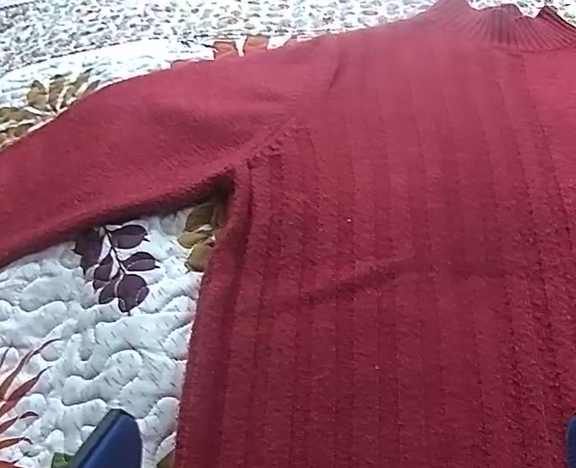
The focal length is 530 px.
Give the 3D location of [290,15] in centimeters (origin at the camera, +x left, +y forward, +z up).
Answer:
(0.2, 52.5, 23.1)

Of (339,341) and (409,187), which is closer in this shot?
(339,341)

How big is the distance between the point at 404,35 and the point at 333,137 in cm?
15.3

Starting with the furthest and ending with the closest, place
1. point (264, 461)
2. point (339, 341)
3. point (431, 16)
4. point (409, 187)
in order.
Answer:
point (431, 16), point (409, 187), point (339, 341), point (264, 461)

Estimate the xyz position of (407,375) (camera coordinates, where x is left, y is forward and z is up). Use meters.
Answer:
(-0.063, 0.268, -0.075)

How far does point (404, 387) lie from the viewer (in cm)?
26.4

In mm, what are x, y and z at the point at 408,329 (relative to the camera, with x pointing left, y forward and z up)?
(-66, 284, -53)

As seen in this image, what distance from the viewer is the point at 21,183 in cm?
39.8

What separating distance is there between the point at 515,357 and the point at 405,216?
0.11 meters

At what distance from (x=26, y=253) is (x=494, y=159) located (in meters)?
0.35

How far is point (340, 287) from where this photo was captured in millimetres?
304

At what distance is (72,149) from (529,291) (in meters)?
0.36

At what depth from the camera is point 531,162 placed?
13.61 inches

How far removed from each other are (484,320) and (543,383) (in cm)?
5.1

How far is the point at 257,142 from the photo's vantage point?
384mm

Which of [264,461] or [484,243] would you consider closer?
[264,461]

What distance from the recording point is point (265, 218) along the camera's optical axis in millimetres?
339

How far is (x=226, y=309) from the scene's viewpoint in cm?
30.1

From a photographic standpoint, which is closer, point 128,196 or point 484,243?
point 484,243

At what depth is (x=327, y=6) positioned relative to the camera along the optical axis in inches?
20.87

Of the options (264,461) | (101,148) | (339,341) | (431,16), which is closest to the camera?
(264,461)

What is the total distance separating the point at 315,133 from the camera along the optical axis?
1.275ft

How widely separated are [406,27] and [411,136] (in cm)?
15.8
